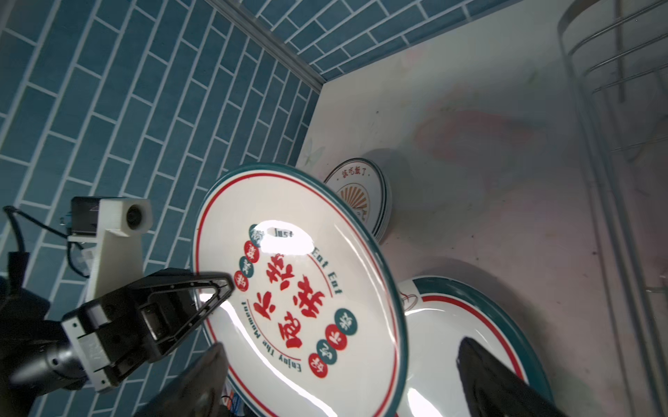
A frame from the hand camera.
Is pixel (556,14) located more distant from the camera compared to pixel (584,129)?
Yes.
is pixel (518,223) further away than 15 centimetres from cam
Yes.
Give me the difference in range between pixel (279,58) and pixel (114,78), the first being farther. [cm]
18.6
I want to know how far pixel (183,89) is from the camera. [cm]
53.9
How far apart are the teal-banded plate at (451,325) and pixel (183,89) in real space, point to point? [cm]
68.4
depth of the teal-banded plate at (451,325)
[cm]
27.8
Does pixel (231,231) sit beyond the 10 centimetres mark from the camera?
Yes.
